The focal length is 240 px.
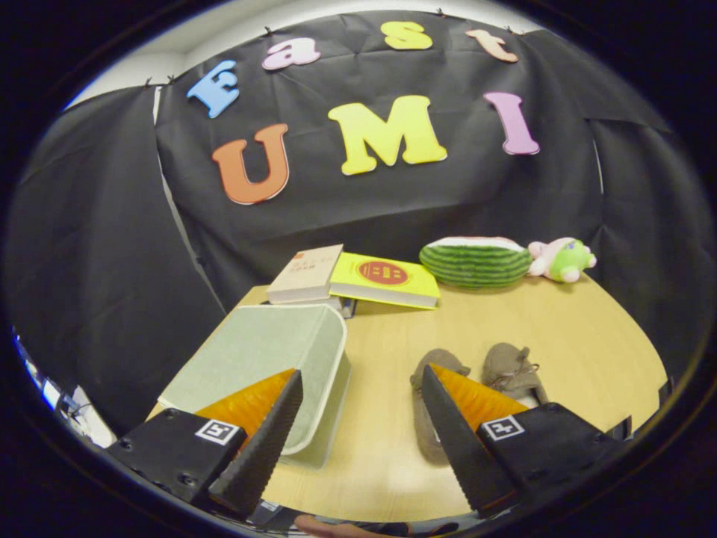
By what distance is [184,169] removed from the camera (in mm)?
754

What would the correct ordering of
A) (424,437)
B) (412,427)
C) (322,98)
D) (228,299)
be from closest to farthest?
1. (424,437)
2. (412,427)
3. (322,98)
4. (228,299)

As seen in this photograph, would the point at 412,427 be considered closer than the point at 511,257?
Yes

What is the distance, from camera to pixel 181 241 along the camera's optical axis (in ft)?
2.797

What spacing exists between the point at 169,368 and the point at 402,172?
126.8 centimetres

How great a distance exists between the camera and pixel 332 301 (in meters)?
0.565

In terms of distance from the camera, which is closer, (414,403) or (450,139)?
(414,403)

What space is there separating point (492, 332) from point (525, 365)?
188 mm

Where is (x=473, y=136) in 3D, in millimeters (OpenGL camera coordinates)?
(389, 516, -621)

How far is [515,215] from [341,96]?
78.9 cm

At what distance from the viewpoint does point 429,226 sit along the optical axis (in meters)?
0.781

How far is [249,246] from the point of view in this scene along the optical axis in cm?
89.3

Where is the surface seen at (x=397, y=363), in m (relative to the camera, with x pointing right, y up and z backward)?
(0.075, -0.206, -0.422)

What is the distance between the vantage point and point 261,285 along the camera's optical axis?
3.051 feet

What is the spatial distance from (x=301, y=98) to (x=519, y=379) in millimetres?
1059

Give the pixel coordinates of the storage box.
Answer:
(269,359)

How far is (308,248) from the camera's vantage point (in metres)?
0.872

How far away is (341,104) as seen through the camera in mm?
640
